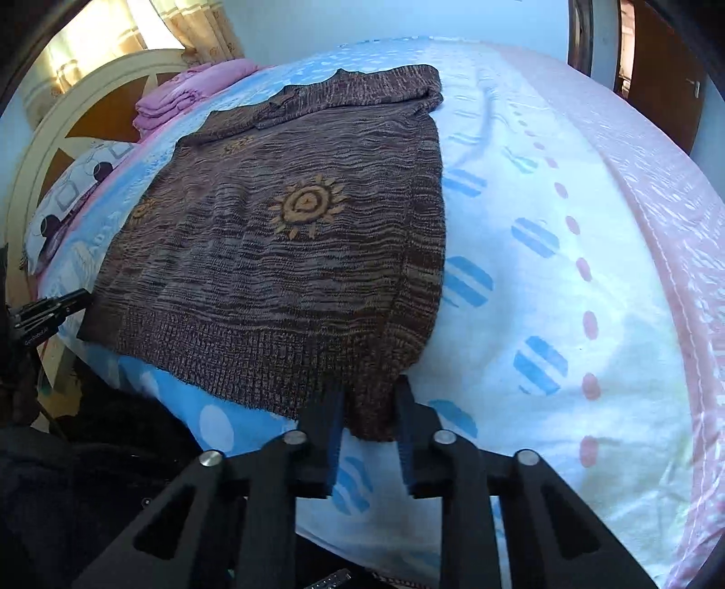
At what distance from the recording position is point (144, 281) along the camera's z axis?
0.187 metres

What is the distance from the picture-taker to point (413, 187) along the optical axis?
0.160m

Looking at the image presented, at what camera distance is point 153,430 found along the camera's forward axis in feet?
0.465

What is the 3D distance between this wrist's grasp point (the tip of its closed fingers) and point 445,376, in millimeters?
37

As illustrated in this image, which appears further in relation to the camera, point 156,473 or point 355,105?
point 355,105

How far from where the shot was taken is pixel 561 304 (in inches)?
4.59

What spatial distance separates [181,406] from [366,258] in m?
0.154

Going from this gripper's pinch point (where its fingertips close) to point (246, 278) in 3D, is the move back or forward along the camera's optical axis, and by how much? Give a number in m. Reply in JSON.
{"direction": "forward", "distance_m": 0.029}

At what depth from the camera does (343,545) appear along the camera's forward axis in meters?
0.098

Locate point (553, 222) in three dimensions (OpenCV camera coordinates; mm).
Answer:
(114, -55, 135)

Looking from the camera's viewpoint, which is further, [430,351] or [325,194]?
[325,194]

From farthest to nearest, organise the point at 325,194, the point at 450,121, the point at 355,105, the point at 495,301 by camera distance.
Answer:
the point at 355,105 > the point at 450,121 > the point at 325,194 > the point at 495,301

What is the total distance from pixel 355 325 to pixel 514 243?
98 mm

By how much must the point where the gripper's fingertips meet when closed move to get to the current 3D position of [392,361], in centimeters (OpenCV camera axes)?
(1.1, -1.5, -1.1)

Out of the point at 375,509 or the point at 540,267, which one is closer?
the point at 375,509

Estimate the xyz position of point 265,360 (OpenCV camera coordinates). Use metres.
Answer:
(-0.052, 0.025, 0.138)

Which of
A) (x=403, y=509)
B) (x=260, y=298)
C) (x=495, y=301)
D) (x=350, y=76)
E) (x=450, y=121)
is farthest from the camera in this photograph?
(x=350, y=76)

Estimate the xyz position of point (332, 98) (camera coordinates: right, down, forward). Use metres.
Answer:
(-0.043, -0.279, 0.284)

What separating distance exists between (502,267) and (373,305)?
0.232 ft

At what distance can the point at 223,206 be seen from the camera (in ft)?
0.617

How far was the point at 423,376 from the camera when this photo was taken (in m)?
0.120

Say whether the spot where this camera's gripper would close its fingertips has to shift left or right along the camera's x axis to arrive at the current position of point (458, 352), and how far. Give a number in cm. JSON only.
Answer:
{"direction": "right", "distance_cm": 4.1}

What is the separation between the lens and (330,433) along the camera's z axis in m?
0.077

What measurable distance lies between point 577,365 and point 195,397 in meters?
0.216

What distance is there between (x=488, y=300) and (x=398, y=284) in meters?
0.045

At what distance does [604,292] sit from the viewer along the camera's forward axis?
0.111 metres

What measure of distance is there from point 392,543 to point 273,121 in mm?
425
